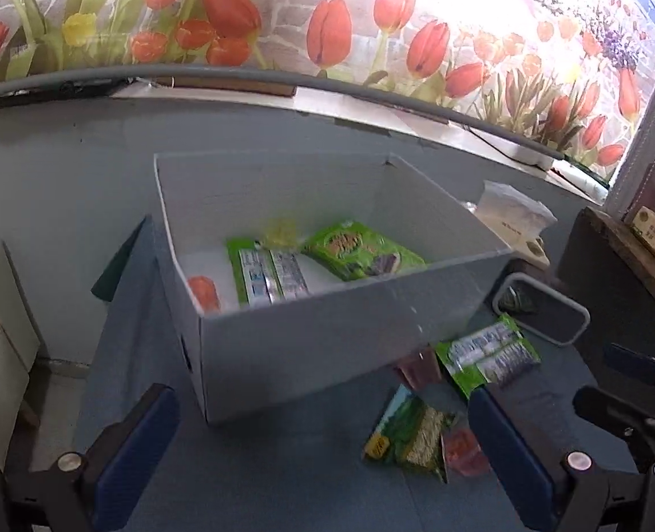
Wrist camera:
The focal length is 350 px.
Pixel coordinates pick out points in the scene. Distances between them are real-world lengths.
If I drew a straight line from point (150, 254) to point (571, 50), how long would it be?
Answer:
75 cm
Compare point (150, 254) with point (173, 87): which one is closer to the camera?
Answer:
Point (150, 254)
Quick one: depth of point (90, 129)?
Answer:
41 cm
